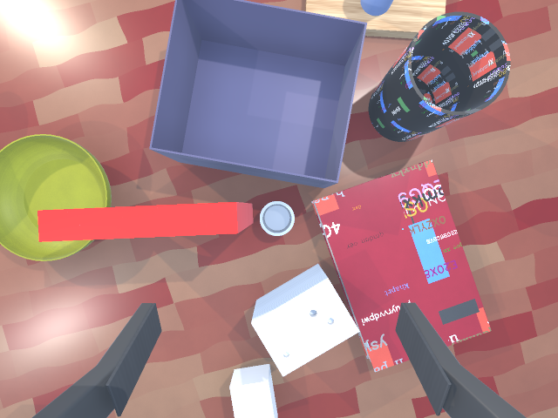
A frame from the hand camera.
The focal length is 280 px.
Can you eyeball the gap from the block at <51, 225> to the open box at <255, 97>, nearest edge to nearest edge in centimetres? About 2.9 centimeters.
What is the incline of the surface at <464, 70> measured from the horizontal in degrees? About 89°.
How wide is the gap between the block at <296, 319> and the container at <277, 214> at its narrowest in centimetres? About 4.7 centimeters.
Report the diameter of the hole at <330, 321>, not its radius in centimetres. About 0.6 centimeters.
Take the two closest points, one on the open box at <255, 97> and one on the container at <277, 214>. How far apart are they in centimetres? About 2.2 centimeters.
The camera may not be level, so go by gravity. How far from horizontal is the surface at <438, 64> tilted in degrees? About 89°.
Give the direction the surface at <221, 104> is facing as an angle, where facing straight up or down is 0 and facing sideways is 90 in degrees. About 0°.
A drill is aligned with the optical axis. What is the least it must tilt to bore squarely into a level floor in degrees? About 1°.
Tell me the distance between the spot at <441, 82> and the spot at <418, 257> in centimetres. About 17.2 centimeters.
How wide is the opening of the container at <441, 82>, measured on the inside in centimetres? About 6.9 centimeters.
